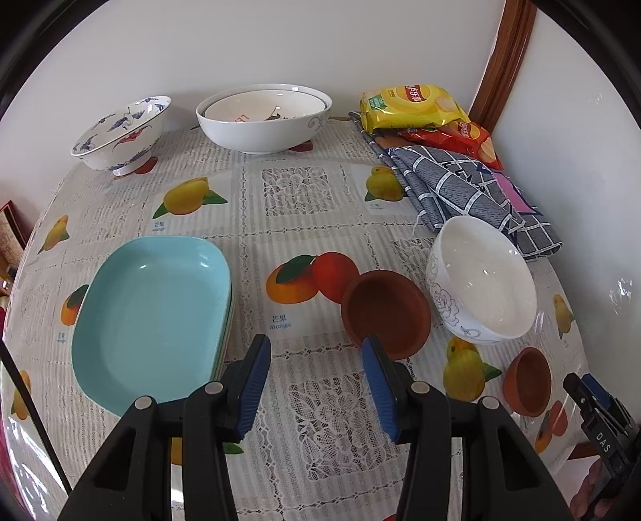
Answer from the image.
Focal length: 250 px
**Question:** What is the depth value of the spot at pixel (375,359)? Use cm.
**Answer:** Somewhere near 9.5 centimetres.

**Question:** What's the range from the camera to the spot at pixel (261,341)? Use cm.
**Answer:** Roughly 10.7 centimetres from the viewpoint.

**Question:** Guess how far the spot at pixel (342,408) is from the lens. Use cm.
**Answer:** Roughly 16.3 centimetres from the viewpoint.

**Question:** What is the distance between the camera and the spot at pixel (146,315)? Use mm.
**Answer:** Somewhere near 169 millimetres.

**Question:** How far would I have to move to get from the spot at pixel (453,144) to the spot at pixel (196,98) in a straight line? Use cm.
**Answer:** Straight line: 46.9 centimetres.

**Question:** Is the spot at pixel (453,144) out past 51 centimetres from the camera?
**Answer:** Nope.

